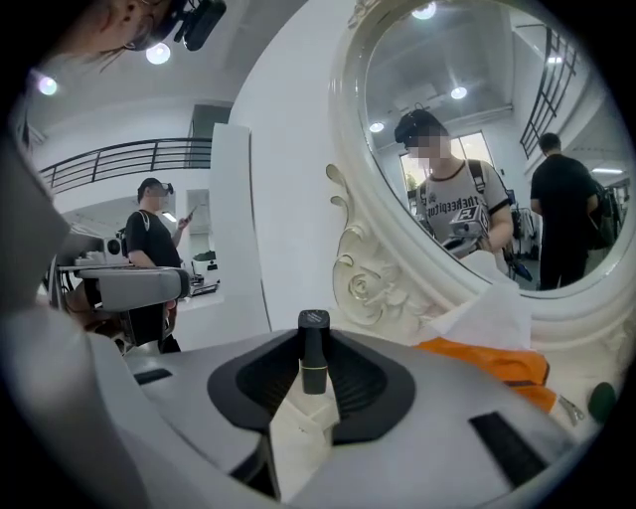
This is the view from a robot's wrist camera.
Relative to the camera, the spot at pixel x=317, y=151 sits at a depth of 12.5 in.
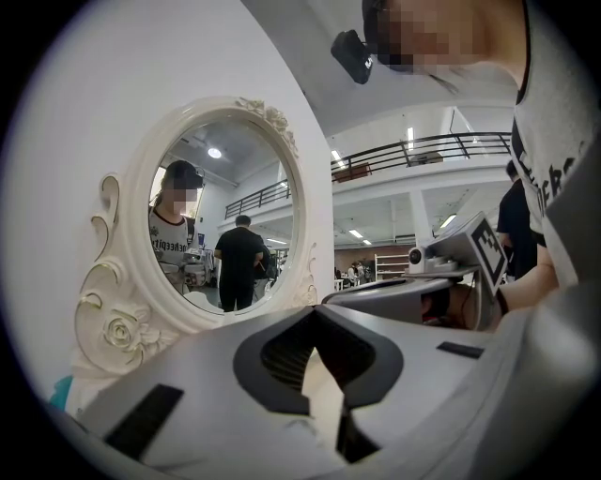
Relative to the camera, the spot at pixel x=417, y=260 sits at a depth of 5.3 in.
